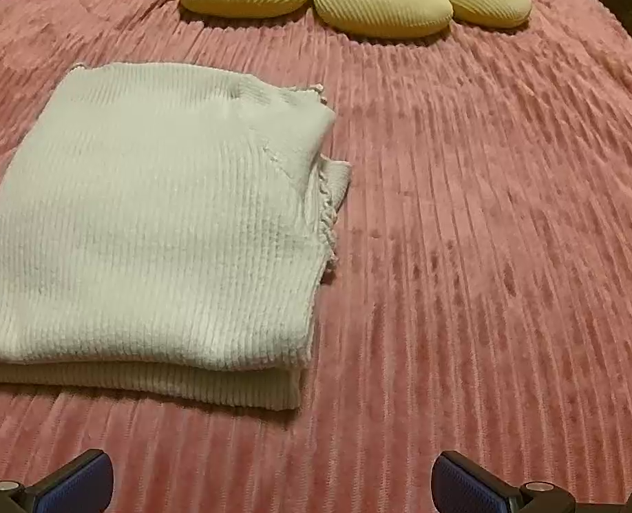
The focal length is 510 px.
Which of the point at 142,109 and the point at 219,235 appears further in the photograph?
the point at 142,109

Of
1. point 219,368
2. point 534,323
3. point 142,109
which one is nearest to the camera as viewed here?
point 219,368

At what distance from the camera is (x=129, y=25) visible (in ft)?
1.76

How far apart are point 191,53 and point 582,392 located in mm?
453

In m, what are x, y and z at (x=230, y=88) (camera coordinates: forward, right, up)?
(0.374, -0.062, 0.130)

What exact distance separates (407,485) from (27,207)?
255mm

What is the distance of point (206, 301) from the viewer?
9.43 inches

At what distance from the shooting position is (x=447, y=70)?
48.3 centimetres

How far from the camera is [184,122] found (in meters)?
0.34

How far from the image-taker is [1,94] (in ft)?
1.47

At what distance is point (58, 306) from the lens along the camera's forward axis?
0.769ft

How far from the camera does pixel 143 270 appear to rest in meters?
0.25

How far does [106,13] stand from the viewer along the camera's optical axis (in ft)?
1.92

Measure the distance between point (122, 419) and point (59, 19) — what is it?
58.3cm

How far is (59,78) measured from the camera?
1.534 feet

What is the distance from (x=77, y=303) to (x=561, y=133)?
0.42 m

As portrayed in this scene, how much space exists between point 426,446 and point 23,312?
8.59 inches

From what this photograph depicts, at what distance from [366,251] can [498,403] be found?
12.3 cm

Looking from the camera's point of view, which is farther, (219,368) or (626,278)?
(626,278)

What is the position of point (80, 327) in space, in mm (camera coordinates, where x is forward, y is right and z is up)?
(228, -113, -32)

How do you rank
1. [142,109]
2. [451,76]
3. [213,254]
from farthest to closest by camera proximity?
[451,76], [142,109], [213,254]

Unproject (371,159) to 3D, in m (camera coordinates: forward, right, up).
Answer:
(0.389, 0.043, 0.075)

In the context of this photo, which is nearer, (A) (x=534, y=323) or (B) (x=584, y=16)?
(A) (x=534, y=323)
